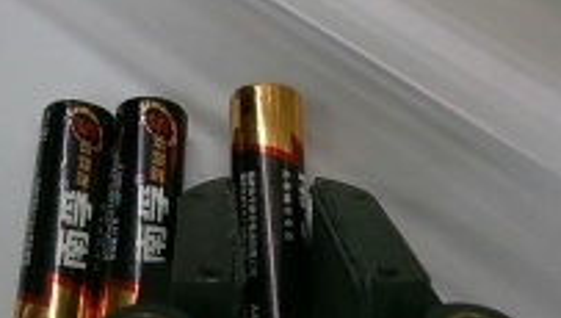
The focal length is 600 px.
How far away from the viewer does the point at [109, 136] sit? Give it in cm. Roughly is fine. 11 centimeters
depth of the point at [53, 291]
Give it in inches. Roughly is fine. 4 inches
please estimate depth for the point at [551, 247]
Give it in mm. 116 millimeters
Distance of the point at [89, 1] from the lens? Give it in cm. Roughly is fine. 13 centimeters
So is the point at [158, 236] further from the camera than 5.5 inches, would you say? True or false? false
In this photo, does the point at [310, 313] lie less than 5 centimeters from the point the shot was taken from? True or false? false
